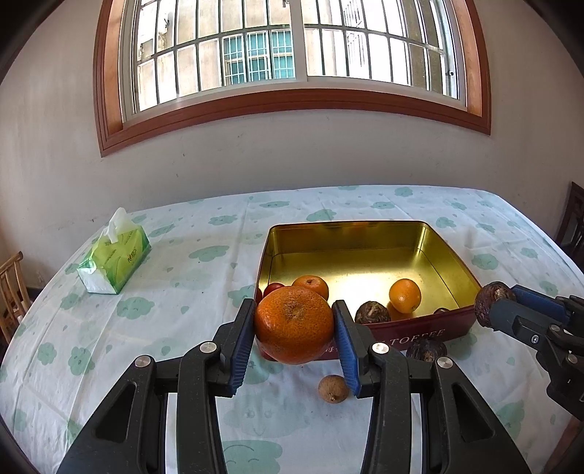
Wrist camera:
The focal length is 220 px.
Query: To slide the dark wrinkled fruit seen at 483,298 toward the large orange seen at 295,326, which way should I push it, left or right, from the camera's view? Answer in JSON.
Result: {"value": "left"}
Query: If the photo is cropped starting at the upper edge, would the dark wrinkled fruit seen at 483,298 be removed before the small brown fruit seen at 333,391? Answer in JSON.
Result: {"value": "yes"}
Query: Answer true or false: the dark wrinkled fruit seen at 483,298 is to the left of the small brown fruit seen at 333,391. Answer in JSON.
Result: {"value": "false"}
